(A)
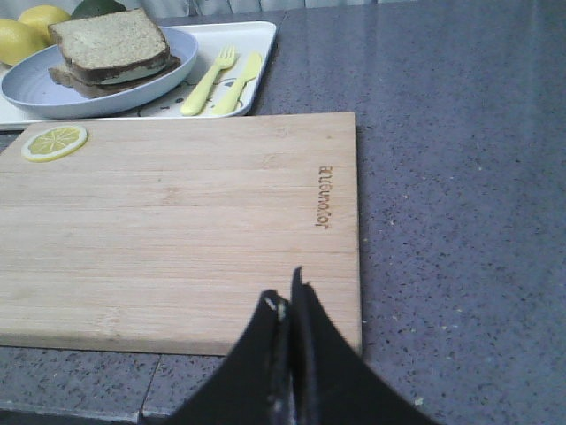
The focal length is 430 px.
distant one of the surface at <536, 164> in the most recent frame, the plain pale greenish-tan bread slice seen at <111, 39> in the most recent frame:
The plain pale greenish-tan bread slice seen at <111, 39> in the most recent frame.
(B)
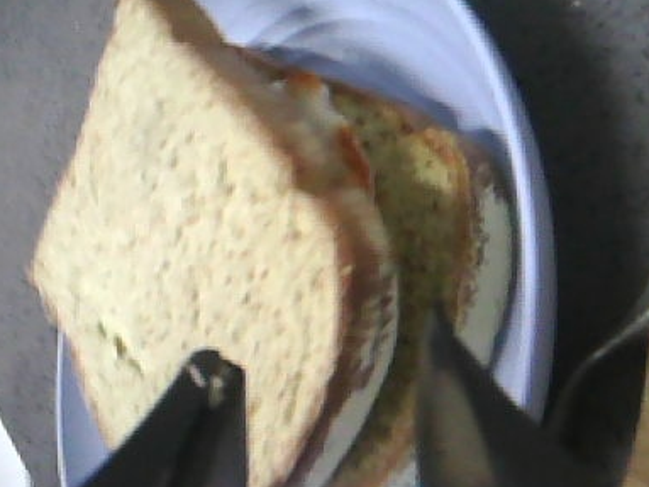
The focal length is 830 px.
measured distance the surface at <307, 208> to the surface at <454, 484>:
4 inches.
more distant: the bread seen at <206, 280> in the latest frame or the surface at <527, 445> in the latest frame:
The bread seen at <206, 280> in the latest frame.
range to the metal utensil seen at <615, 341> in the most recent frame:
7 inches.
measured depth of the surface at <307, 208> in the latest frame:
7 inches.
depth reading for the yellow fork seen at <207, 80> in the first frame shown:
20 inches.
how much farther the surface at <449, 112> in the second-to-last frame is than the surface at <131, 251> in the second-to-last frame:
5 inches.
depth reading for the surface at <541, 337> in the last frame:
7 inches.
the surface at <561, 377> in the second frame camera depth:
8 inches.
